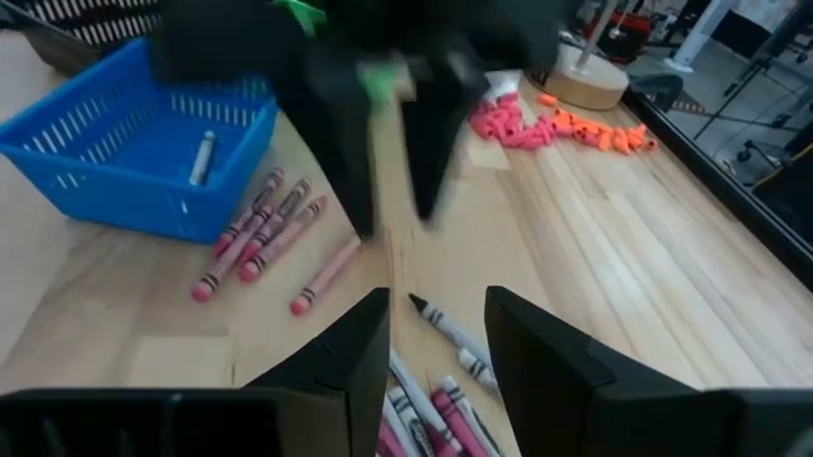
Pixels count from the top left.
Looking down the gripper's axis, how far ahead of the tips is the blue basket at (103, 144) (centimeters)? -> About 17.8cm.
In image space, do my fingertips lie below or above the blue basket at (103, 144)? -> Below.
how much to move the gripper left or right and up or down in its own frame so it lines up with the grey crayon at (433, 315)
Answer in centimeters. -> Right by 0.7cm and down by 8.0cm.
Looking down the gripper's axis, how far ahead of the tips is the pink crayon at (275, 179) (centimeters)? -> About 19.7cm.
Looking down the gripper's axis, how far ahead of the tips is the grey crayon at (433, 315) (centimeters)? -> About 12.0cm.
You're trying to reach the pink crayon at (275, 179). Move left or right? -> Left.
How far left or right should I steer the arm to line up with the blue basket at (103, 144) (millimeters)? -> Left by 211mm.
